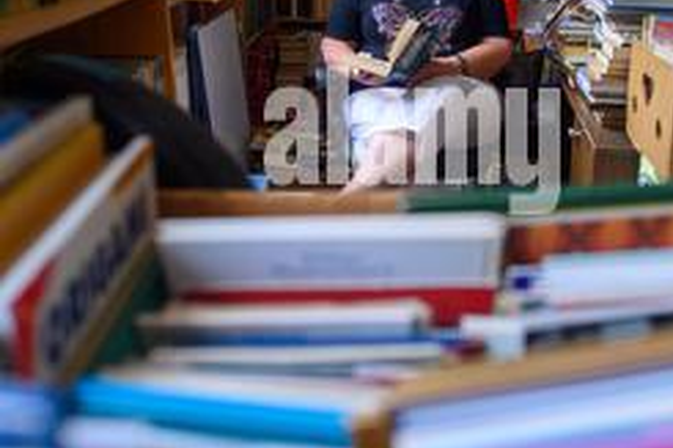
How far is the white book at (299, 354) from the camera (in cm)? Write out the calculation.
Edge pixels: (149, 361), (448, 354)
True size ≈ 19.5 cm
Apparent size = √((448 - 149)² + (361 - 354)²) = 299 px
Focal length ≈ 880 px
Depth = focal length · true size / apparent size = 880 · 19.5 / 299 = 57.4 cm
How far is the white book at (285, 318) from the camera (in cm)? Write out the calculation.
Edge pixels: (140, 322), (431, 320)
True size ≈ 19.7 cm
Apparent size = √((431 - 140)² + (322 - 320)²) = 291 px
Depth = focal length · true size / apparent size = 880 · 19.7 / 291 = 59.6 cm
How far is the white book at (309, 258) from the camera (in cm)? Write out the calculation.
Edge pixels: (162, 256), (502, 249)
True size ≈ 24.7 cm
Apparent size = √((502 - 162)² + (256 - 249)²) = 340 px
Depth = focal length · true size / apparent size = 880 · 24.7 / 340 = 63.9 cm
